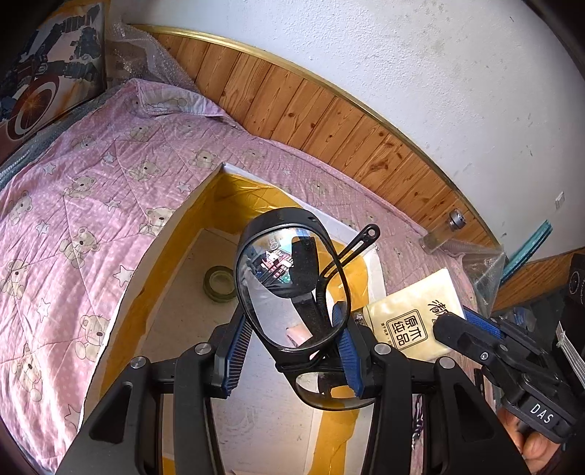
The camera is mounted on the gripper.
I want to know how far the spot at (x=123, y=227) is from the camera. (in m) ~0.249m
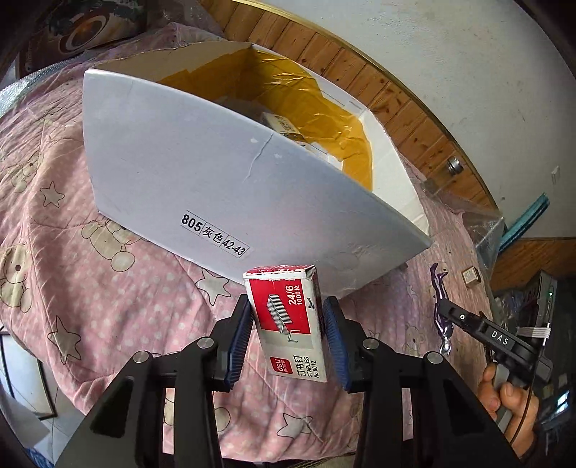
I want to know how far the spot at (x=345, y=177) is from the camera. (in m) ~0.090m
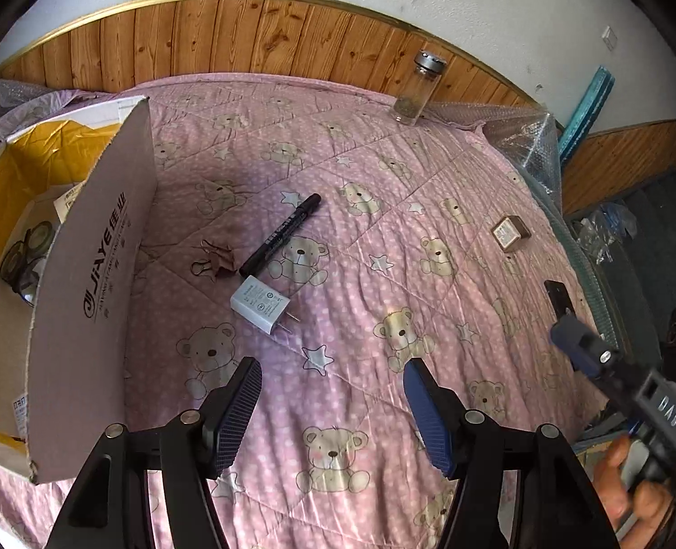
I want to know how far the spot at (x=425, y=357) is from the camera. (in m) ~0.257m
